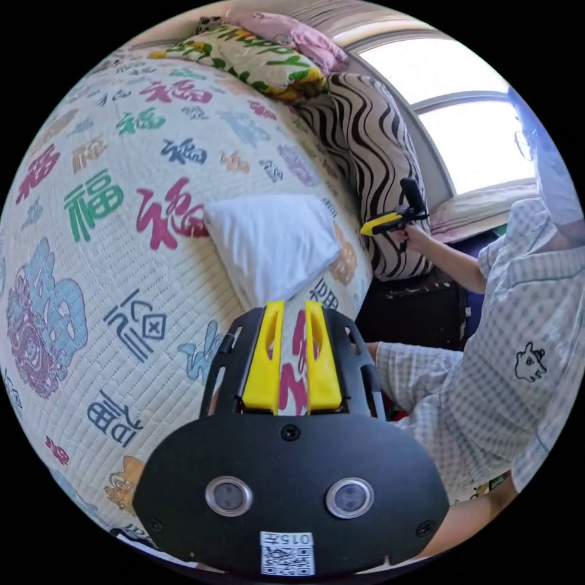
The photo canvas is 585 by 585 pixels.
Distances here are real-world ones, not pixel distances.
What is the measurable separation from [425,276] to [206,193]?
78.7 cm

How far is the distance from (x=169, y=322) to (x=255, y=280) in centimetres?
12.8

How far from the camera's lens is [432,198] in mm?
685

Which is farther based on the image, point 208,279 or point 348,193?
point 348,193

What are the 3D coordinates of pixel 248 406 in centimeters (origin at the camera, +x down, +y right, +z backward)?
(4.4, -1.9, -6.0)

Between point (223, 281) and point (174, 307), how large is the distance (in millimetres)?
74

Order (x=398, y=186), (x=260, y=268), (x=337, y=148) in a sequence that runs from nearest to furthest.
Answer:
(x=260, y=268) → (x=398, y=186) → (x=337, y=148)

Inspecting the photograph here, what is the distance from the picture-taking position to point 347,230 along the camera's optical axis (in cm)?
50.6

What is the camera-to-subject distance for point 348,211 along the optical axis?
0.57 metres

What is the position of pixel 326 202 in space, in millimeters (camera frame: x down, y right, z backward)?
(-291, 97, -462)

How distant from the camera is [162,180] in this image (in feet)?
0.52

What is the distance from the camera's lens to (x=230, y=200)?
215mm

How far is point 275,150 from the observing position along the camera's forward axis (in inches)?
13.34

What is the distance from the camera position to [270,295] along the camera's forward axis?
0.26 m

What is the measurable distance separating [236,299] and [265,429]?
202 millimetres

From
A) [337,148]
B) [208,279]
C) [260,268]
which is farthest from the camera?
[337,148]

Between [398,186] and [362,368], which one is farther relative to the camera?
[398,186]

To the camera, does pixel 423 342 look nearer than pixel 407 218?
No

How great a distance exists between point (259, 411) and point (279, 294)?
0.710 ft

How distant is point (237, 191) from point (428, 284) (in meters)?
0.71

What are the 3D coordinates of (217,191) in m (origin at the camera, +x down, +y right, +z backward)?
(-0.168, -0.121, -0.221)

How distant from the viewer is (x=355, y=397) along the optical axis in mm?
61

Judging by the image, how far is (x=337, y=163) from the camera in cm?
63.8
